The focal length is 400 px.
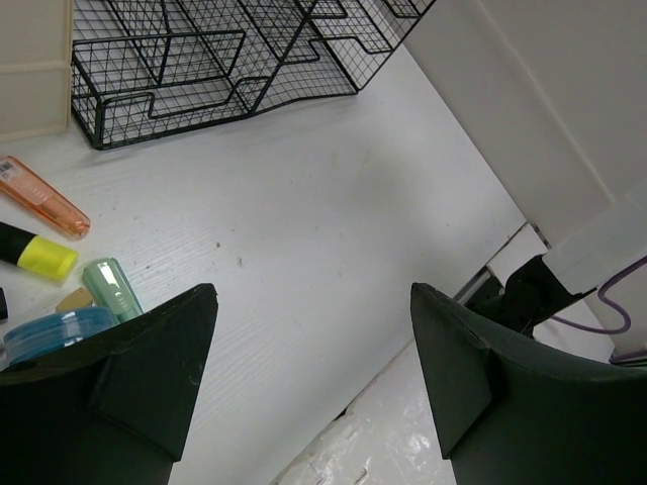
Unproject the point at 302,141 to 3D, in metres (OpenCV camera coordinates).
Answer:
(-0.030, -0.137, 0.511)

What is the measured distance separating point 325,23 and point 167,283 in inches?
20.25

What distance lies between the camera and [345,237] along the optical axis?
48.3 cm

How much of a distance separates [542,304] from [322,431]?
274mm

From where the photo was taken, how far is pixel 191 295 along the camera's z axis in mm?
128

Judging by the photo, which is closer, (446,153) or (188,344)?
(188,344)

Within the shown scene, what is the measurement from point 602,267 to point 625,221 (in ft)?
0.161

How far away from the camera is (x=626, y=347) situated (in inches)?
28.13

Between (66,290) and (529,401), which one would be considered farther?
(66,290)

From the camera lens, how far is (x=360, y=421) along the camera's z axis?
1.296 feet

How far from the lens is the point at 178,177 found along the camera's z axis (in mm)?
399

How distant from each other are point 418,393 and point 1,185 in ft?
1.444

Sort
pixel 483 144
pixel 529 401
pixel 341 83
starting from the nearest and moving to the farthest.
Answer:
pixel 529 401, pixel 341 83, pixel 483 144

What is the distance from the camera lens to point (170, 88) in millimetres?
435

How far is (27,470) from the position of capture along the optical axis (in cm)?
6.1

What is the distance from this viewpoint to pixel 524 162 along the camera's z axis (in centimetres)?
70.6

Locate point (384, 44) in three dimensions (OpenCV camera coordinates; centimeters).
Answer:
(10.6, -37.1, 71.7)

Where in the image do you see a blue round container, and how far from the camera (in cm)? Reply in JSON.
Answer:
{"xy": [56, 328], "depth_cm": 24.6}
